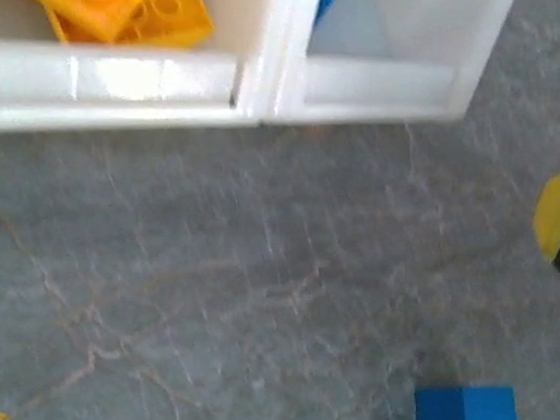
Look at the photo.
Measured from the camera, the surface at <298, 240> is 271 millimetres away.
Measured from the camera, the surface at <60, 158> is 229 millimetres away.
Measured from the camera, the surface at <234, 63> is 226 millimetres away.
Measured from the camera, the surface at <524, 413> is 308 millimetres away.
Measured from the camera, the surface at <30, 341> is 205 millimetres away.
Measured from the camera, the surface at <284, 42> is 228 millimetres away.
